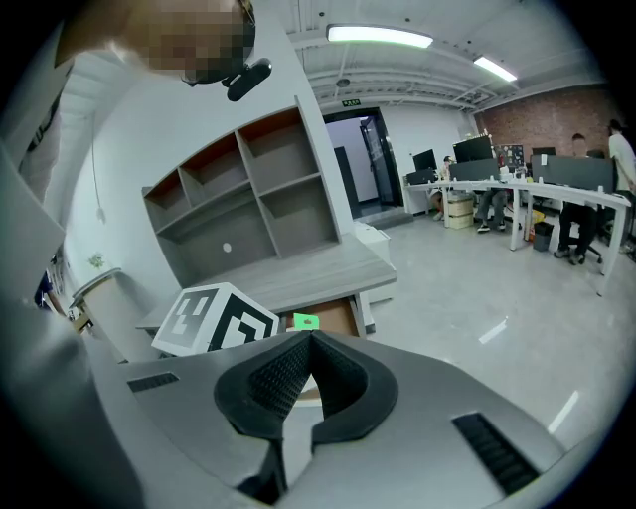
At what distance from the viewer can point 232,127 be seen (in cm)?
51.1

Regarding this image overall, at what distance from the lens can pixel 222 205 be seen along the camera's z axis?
2.040 ft

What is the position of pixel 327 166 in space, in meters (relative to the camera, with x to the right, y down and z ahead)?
(0.051, -0.390, 0.604)

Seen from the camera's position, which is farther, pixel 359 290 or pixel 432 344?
pixel 432 344

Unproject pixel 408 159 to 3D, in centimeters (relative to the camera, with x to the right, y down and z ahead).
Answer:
(196.6, -202.4, 256.7)

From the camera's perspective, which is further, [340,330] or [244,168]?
[244,168]

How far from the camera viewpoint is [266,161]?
57.3 cm

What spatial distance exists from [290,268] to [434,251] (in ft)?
6.050

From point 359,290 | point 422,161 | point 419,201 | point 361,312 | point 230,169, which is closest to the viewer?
point 359,290

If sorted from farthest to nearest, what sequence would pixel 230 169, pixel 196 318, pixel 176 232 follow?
pixel 176 232, pixel 230 169, pixel 196 318

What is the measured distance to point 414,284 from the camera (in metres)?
1.180

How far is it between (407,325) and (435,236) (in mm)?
1689

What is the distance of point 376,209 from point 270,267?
331.9cm

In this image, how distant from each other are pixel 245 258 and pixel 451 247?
84.65 inches

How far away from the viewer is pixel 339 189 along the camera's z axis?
0.640 m

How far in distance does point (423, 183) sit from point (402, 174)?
26.72 inches

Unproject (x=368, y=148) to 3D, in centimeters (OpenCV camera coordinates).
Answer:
(122.2, -249.1, 297.9)

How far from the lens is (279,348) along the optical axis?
8.0 cm

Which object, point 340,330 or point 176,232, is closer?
point 340,330

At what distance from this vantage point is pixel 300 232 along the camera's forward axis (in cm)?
68.7

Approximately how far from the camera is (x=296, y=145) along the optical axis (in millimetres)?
552

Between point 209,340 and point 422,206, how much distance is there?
12.610 feet

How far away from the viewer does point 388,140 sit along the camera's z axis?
2476mm
